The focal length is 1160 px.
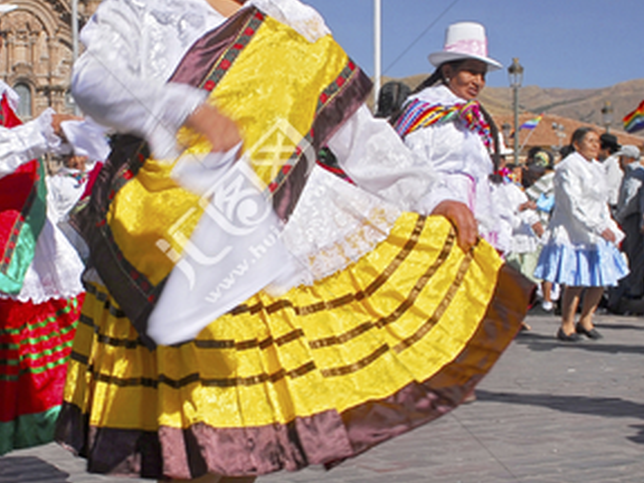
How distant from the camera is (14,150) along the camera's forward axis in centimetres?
393

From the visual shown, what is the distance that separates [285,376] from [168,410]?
289 millimetres

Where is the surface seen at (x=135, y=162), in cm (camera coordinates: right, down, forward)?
(-46, -20, 284)

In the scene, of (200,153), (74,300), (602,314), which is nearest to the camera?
(200,153)

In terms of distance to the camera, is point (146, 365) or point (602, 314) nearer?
point (146, 365)

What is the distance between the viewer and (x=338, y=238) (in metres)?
3.03

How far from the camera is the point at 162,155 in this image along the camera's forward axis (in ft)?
8.94

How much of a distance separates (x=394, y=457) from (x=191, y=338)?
9.55 feet

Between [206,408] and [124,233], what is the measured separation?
0.47 meters

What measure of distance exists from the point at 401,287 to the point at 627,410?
4.14 m

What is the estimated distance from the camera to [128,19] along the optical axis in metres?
2.88

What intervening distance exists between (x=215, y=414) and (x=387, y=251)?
0.70 metres

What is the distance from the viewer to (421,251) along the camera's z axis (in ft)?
10.3

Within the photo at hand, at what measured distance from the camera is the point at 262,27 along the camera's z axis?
9.69 ft

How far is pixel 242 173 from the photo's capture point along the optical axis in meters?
2.71

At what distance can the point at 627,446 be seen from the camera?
5.64 metres

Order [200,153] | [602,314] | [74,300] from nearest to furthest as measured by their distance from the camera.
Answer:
1. [200,153]
2. [74,300]
3. [602,314]

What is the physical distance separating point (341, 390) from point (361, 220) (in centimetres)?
52

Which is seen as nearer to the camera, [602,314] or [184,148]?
[184,148]

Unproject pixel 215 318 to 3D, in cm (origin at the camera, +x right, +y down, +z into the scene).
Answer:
(-25, 18, 268)

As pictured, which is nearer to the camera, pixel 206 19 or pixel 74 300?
pixel 206 19

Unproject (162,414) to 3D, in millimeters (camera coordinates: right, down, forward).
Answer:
(-380, 411, 2745)

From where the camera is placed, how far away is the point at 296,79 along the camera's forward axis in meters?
2.93
